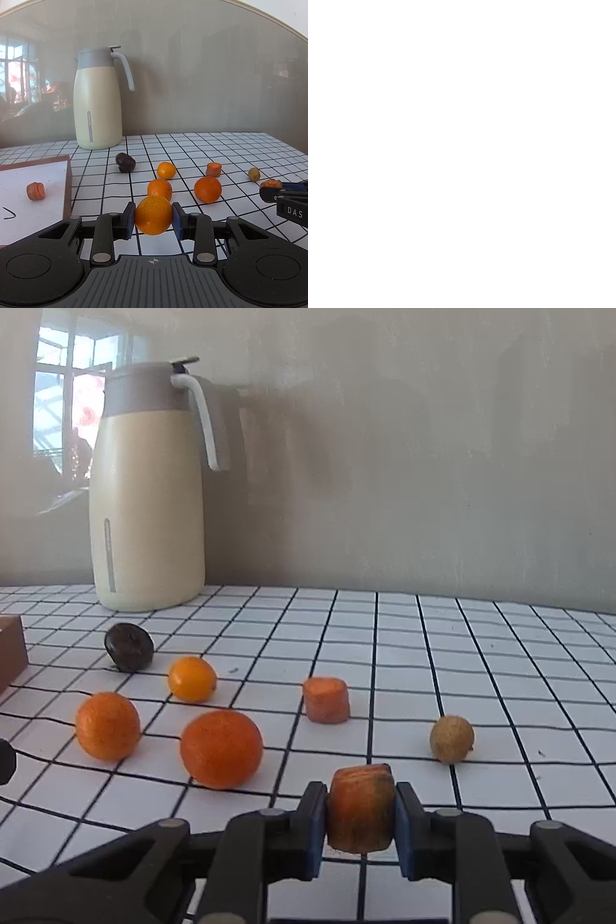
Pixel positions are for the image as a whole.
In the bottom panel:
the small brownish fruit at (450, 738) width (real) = 1.0 inches.
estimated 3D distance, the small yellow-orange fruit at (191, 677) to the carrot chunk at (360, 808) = 8.1 inches.
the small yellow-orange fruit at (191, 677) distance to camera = 11.6 inches.
